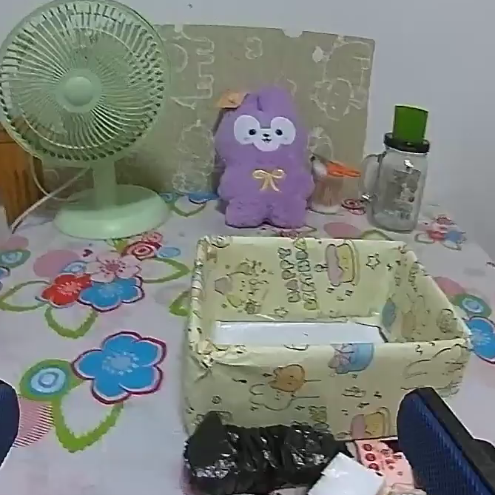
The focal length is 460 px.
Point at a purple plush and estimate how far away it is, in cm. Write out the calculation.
Position in the image: (260, 138)
Opposite edges: (222, 159), (308, 155)
Size in pixels = √((308 - 222)² + (159 - 155)²) = 86 px
Actual size ≈ 12.9 cm
Distance from the camera = focal length · actual size / size in pixels = 460 · 12.9 / 86 = 69.0 cm
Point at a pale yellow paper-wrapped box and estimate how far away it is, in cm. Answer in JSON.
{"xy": [347, 389], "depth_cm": 28.0}
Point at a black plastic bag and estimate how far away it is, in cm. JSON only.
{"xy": [228, 459], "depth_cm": 25.5}
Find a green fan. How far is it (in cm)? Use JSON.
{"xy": [80, 72], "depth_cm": 47.0}
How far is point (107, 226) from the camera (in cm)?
62.1
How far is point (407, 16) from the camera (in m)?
0.634
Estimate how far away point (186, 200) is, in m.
0.746
